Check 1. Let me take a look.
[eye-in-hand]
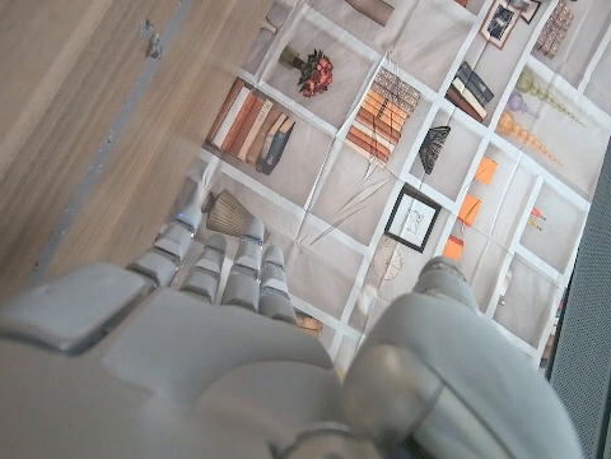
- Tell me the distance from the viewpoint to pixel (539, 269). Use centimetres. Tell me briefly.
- Estimated at 70 centimeters.
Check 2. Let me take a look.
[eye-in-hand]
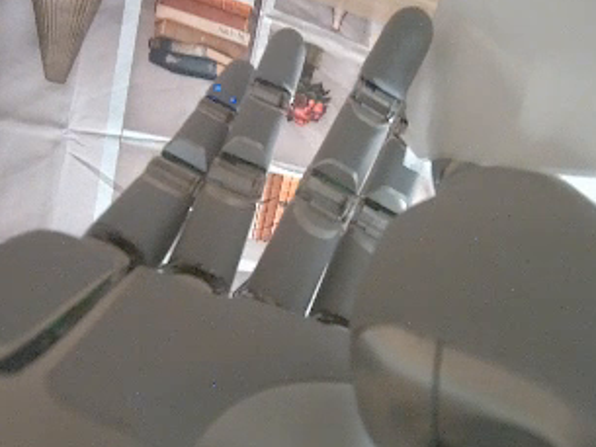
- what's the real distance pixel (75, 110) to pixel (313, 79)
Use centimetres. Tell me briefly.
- Just about 33 centimeters.
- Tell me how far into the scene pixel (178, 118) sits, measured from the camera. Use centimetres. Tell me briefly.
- It's 61 centimeters away.
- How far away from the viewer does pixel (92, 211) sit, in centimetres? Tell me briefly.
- It's about 61 centimeters away.
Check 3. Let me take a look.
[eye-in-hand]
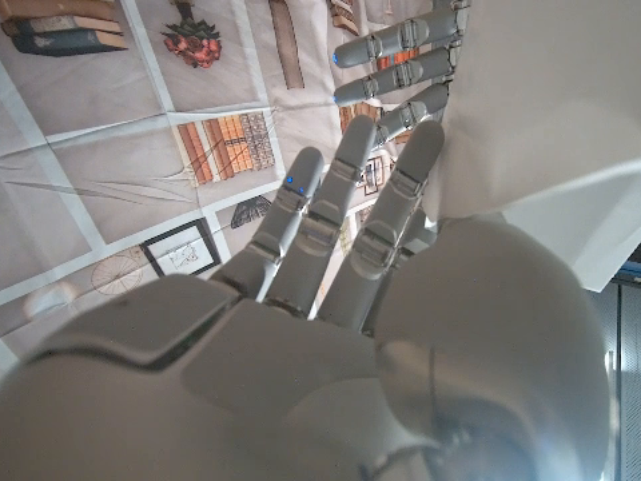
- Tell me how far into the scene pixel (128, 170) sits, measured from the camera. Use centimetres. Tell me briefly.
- Around 54 centimeters.
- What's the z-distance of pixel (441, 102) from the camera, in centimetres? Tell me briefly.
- That's 23 centimeters.
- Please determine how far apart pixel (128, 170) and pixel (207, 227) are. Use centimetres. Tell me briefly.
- About 15 centimeters.
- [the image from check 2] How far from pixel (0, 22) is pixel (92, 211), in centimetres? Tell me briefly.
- Just about 23 centimeters.
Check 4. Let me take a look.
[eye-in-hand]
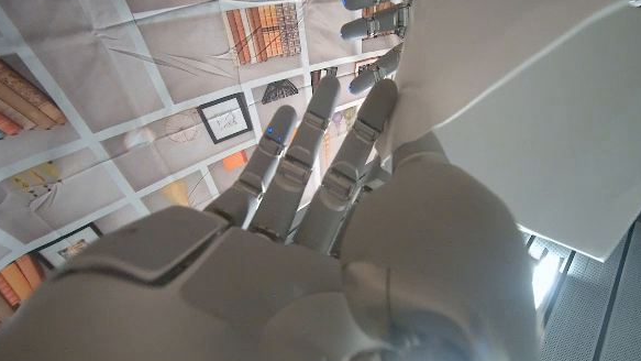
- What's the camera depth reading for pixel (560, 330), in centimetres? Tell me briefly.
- I'd say 106 centimeters.
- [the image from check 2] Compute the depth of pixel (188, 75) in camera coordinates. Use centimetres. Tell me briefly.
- The depth is 60 centimeters.
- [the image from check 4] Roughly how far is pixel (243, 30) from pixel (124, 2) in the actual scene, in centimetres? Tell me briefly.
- Close to 21 centimeters.
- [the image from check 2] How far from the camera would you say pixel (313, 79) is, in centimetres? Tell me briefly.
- The depth is 66 centimeters.
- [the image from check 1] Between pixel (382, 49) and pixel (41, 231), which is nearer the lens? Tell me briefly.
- The closer one is pixel (41, 231).
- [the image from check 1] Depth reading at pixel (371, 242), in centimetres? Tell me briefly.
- 60 centimeters.
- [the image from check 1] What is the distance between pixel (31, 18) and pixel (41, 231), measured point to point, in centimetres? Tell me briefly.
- Estimated: 13 centimeters.
